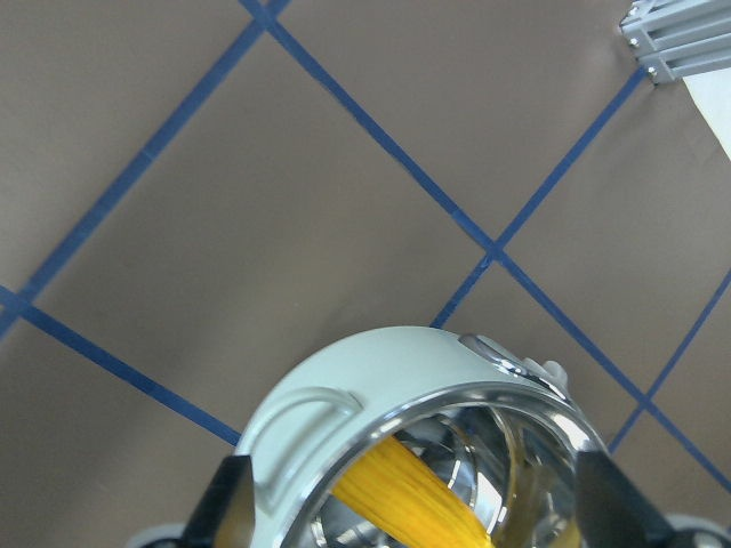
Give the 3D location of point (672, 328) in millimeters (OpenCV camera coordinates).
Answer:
(298, 54, 522)

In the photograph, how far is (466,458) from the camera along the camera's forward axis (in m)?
0.40

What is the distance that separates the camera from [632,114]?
0.46 metres

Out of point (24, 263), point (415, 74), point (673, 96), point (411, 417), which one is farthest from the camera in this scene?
point (673, 96)

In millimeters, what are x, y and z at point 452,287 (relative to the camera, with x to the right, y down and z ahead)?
(66, 11, 423)

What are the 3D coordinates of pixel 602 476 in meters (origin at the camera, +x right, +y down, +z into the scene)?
(0.057, 0.050, 0.130)

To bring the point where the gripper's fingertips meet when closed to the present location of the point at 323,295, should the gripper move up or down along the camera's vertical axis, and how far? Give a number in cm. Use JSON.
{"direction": "up", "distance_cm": 4.3}

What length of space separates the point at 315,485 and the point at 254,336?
0.464 feet

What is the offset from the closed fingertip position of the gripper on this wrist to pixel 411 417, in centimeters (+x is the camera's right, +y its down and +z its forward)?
(0.9, 1.4, 10.7)

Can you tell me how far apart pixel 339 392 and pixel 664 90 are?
40.3 centimetres

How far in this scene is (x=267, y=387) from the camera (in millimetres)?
381

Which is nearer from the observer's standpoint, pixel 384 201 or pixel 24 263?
pixel 24 263

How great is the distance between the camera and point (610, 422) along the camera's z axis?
514 millimetres

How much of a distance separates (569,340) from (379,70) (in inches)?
11.30

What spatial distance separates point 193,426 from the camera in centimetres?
36.7

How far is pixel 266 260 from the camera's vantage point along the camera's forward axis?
1.200 feet

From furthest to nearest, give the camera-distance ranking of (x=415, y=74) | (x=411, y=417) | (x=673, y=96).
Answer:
(x=673, y=96) > (x=415, y=74) > (x=411, y=417)

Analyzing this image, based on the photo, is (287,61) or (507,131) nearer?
(287,61)

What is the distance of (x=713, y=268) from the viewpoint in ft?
1.74

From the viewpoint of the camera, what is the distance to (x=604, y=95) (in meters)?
0.45

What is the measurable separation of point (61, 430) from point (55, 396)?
0.02 metres

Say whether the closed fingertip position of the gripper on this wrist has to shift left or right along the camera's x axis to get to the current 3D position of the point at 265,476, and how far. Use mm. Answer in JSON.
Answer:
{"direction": "left", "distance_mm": 65}

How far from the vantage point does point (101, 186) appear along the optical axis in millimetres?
322

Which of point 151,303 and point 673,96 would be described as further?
point 673,96

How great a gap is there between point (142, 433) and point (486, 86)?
352 mm

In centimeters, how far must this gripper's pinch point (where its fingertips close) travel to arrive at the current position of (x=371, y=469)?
17.2

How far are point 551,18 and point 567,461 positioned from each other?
0.33 meters
